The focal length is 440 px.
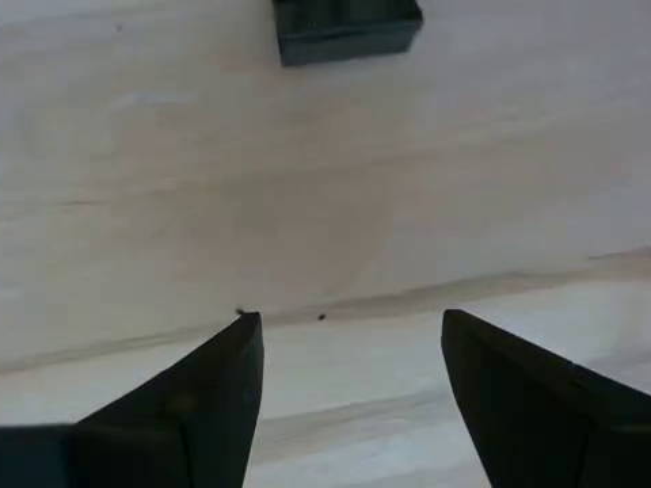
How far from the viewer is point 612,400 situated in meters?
0.06

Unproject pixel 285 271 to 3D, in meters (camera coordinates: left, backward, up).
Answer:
(0.013, -0.137, -0.009)

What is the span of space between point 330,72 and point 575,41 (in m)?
0.07

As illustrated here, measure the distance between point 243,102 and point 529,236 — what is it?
0.327ft

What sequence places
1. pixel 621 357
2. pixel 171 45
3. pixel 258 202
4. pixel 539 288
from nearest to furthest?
1. pixel 171 45
2. pixel 258 202
3. pixel 539 288
4. pixel 621 357

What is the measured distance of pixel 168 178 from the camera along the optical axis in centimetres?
11.8

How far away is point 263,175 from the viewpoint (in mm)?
122

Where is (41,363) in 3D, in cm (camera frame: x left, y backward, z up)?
(9.2, -13.8, -3.9)

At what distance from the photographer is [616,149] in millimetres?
136

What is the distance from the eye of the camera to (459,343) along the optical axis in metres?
0.10

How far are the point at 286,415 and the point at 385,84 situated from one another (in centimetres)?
12.1

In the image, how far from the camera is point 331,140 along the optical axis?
0.12 metres

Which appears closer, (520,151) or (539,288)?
(520,151)

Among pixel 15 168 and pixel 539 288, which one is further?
pixel 539 288

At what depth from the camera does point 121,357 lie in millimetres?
141

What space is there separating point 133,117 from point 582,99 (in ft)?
0.41

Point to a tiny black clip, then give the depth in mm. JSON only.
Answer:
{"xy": [346, 31], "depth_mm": 101}

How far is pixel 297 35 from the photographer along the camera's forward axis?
100 mm
